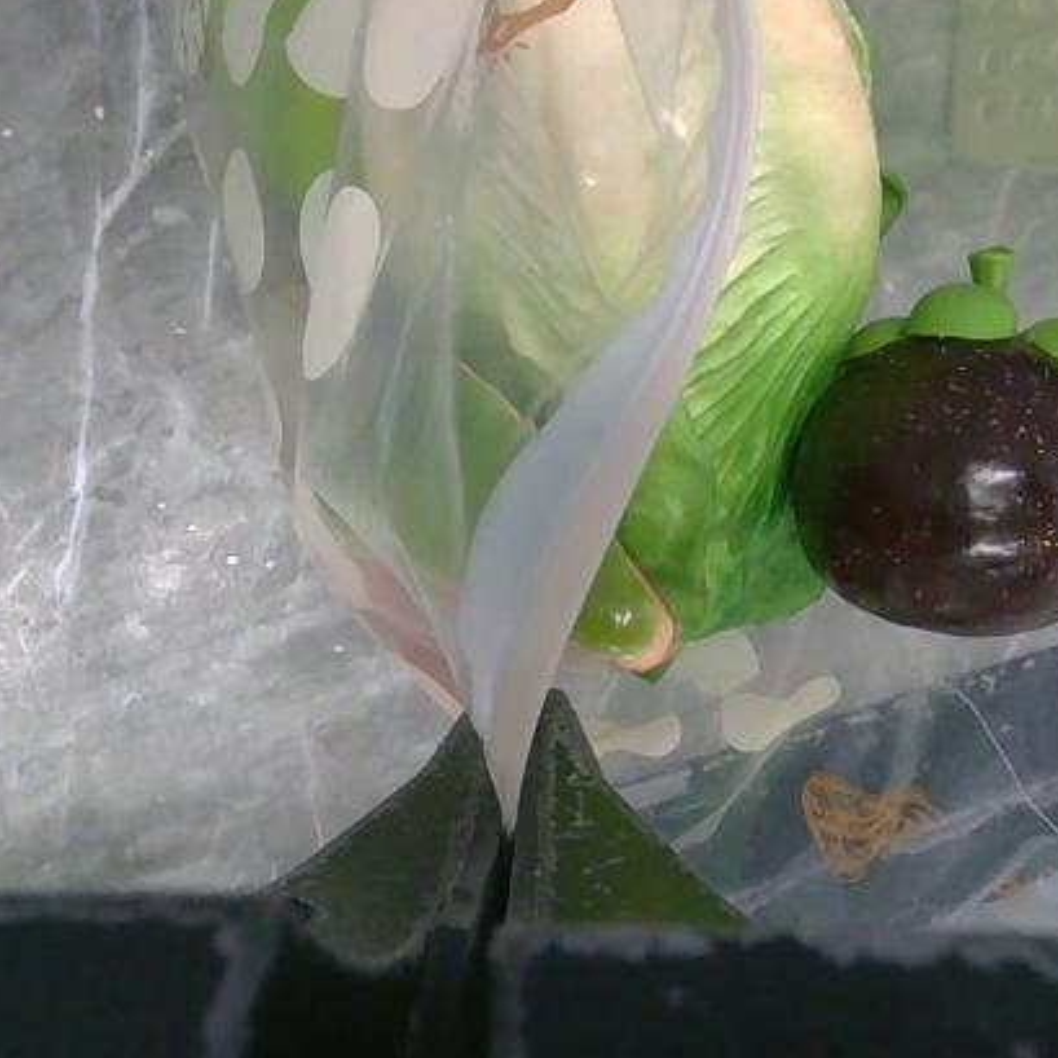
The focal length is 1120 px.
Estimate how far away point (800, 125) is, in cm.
18.5
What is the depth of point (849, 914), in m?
0.472
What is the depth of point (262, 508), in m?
0.332
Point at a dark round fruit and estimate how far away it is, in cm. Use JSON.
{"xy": [963, 482], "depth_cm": 19.8}
